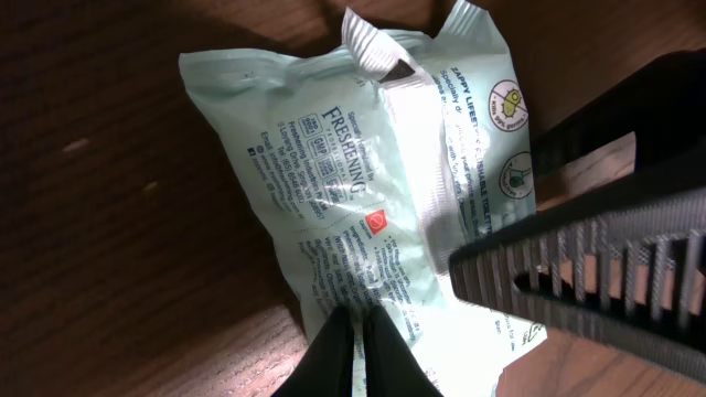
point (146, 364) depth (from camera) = 4 inches
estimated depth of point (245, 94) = 3 inches
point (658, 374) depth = 7 inches
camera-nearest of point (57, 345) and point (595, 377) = point (57, 345)
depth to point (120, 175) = 3 inches
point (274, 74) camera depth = 3 inches
